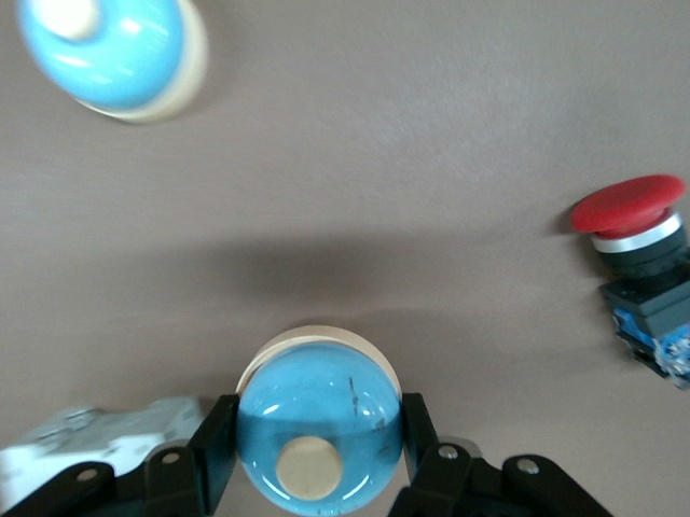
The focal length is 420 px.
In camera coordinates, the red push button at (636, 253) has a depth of 15.5 cm.
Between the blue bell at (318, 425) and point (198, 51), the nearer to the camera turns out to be the blue bell at (318, 425).
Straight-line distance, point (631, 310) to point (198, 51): 20.8 cm.
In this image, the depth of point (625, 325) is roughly 17.5 cm.
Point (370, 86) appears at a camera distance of 17.8 cm.
